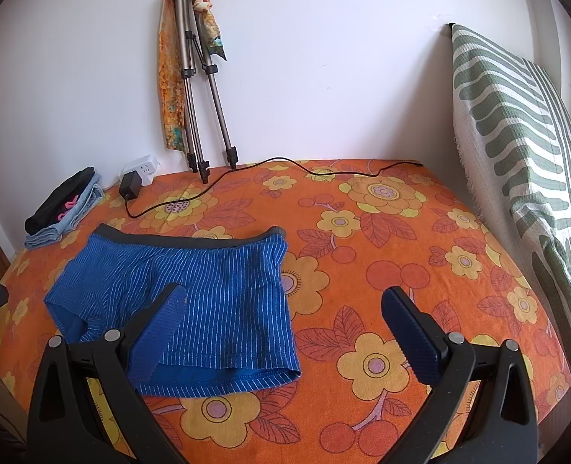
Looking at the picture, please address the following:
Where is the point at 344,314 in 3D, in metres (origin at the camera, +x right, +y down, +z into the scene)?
(0.061, 0.087, 0.230)

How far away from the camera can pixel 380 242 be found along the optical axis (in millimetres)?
314

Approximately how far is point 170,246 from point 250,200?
169mm

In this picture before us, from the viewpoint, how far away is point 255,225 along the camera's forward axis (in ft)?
1.189

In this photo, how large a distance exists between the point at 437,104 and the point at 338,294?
56.0 centimetres

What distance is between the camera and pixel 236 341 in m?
0.203

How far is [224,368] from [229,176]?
0.422m

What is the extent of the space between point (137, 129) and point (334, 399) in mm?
679

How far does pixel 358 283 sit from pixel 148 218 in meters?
0.389

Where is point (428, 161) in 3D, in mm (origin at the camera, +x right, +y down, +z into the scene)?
(405, -191, 555)

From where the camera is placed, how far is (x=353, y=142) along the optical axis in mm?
536

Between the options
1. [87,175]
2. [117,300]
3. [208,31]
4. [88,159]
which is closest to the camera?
[117,300]

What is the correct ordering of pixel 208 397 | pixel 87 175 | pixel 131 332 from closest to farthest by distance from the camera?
pixel 131 332 < pixel 208 397 < pixel 87 175

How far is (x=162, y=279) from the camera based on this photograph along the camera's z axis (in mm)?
259

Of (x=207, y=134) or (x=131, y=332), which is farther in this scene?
(x=207, y=134)

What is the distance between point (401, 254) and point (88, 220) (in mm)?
657

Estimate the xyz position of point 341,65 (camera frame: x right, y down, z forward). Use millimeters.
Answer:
(128, -370, 421)

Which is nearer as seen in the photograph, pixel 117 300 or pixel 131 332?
pixel 131 332

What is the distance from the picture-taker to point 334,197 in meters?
0.417

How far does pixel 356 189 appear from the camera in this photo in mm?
432

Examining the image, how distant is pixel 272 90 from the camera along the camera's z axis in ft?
1.512

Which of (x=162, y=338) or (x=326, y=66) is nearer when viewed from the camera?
(x=162, y=338)

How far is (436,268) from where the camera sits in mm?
265
